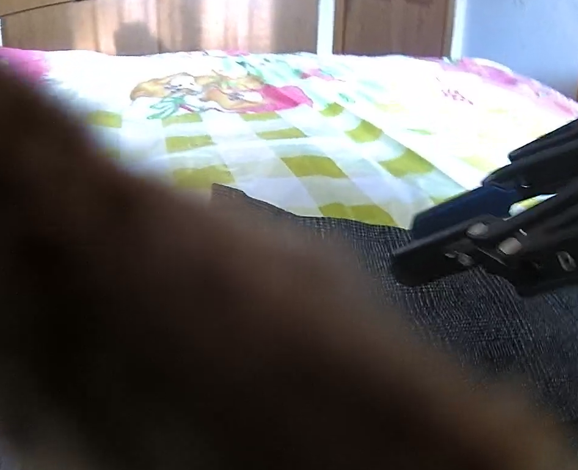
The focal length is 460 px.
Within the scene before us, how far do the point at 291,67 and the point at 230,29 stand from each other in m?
1.431

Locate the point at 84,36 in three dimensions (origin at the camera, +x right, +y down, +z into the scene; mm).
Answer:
(-1000, -1050, 2010)

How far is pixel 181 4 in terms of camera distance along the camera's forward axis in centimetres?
206.4

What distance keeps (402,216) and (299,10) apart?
2.216 meters

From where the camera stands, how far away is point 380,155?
0.510 m

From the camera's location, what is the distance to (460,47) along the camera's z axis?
121.68 inches

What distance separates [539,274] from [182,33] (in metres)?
2.350

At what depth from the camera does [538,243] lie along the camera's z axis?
0.439ft

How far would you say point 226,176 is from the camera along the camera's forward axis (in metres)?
0.430

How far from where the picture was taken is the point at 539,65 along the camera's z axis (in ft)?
7.650

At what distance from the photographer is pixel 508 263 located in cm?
14.6

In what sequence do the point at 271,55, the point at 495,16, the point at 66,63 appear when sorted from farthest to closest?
the point at 495,16, the point at 271,55, the point at 66,63

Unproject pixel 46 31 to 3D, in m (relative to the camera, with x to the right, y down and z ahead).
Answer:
(-1.185, -1.087, 1.930)

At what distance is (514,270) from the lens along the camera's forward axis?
0.475 feet

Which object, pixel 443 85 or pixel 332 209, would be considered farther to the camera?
pixel 443 85

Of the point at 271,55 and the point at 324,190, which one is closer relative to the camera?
the point at 324,190

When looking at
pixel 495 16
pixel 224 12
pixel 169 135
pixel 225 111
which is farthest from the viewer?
pixel 495 16

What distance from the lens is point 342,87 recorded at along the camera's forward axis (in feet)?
2.683

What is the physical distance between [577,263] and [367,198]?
281 millimetres

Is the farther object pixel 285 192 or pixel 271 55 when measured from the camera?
pixel 271 55

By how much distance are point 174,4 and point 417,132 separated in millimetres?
1925

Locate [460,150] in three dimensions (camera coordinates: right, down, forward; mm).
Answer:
(222, -115, 561)

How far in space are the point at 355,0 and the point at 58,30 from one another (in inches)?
72.78
